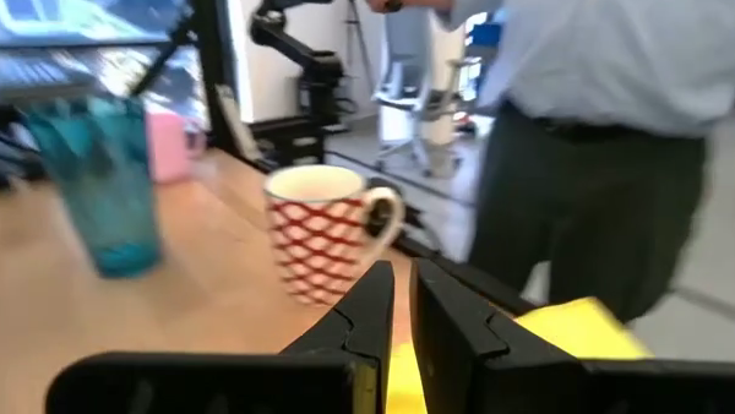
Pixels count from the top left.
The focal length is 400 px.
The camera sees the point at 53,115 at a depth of 0.334m.
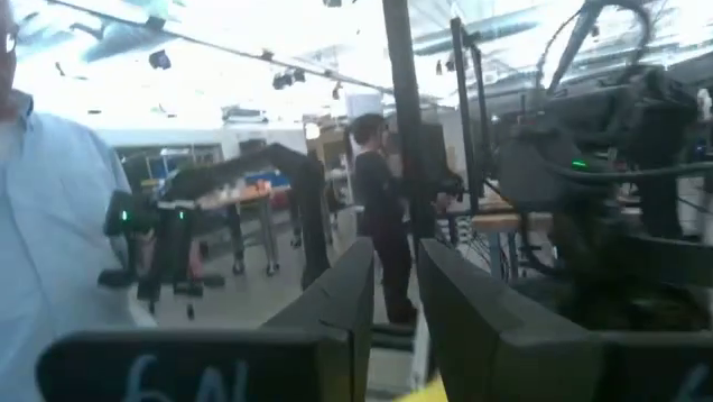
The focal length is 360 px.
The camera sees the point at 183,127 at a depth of 4.491m.
